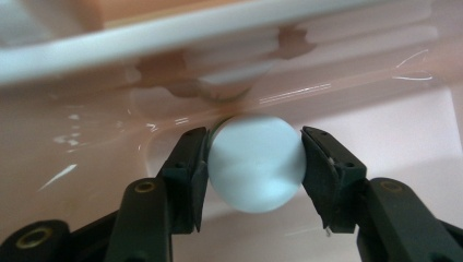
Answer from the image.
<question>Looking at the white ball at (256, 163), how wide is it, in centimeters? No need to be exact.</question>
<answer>4</answer>
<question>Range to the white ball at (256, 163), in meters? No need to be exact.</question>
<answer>0.09</answer>
